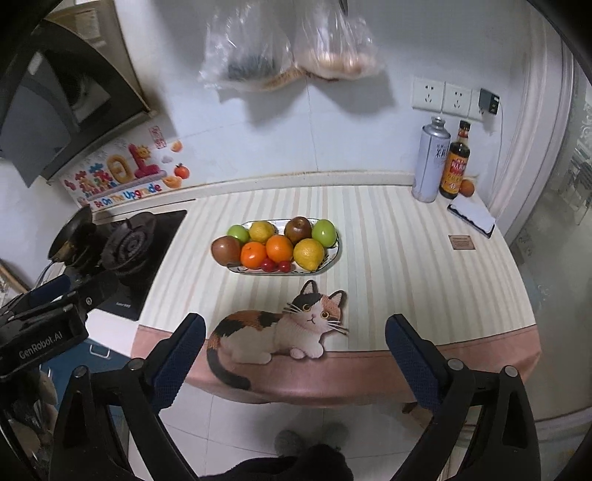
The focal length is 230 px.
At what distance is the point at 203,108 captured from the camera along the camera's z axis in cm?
49.4

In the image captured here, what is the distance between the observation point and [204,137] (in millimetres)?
568

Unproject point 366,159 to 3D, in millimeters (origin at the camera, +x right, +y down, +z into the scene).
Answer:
(207, -263, 597)

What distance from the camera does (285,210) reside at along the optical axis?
0.630 m

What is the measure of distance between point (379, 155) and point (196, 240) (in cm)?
57.5

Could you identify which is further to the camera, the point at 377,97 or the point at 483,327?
the point at 377,97

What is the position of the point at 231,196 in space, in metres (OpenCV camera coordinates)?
(-0.205, -0.178, 0.713)

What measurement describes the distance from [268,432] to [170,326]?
2.761ft

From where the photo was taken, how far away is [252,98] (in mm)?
477

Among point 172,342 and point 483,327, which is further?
point 483,327

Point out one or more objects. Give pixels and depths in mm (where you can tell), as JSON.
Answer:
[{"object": "plastic bags", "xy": [285, 46]}, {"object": "oval plate", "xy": [330, 253], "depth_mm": 492}, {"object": "cat-shaped mat", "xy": [281, 329], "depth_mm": 421}, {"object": "striped tablecloth", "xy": [407, 259], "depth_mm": 473}, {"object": "dark bottle", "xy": [456, 162], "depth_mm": 476}]

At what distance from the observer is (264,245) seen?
19.61 inches

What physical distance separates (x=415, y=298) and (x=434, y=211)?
0.287 metres

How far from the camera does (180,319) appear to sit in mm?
461

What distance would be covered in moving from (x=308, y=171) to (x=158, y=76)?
53.4 cm

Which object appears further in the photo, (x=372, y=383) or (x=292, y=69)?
(x=292, y=69)

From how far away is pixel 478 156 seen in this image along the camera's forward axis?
495 mm

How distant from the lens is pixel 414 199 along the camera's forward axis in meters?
0.589
